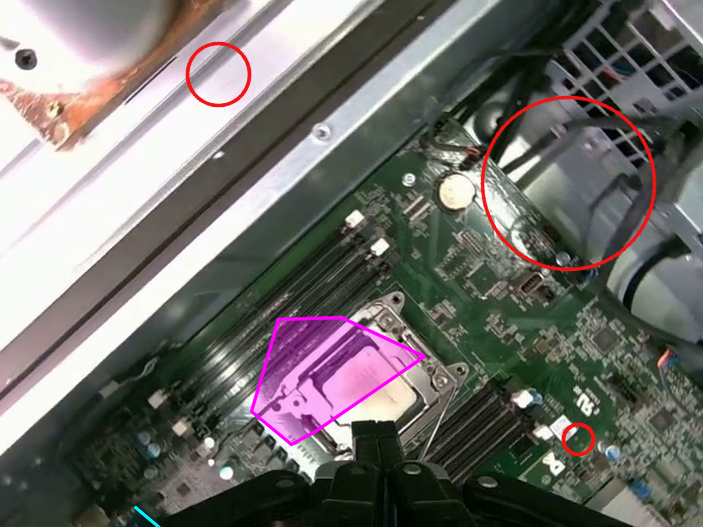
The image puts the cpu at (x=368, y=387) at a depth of 246 mm.
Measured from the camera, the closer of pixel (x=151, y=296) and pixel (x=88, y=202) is pixel (x=151, y=296).
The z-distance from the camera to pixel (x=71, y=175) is 277 mm.
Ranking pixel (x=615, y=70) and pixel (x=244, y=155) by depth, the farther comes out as pixel (x=615, y=70).
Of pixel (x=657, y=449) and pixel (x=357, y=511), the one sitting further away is pixel (x=657, y=449).
